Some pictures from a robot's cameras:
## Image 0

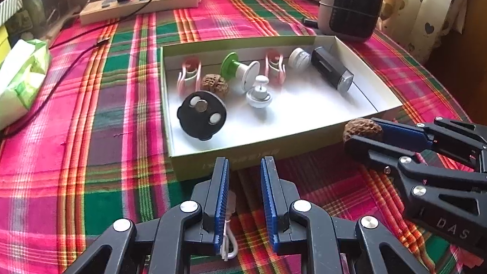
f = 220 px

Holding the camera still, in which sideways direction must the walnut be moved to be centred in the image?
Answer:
left
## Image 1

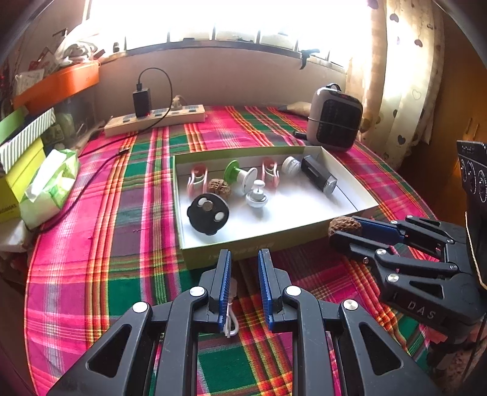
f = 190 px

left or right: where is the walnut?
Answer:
right
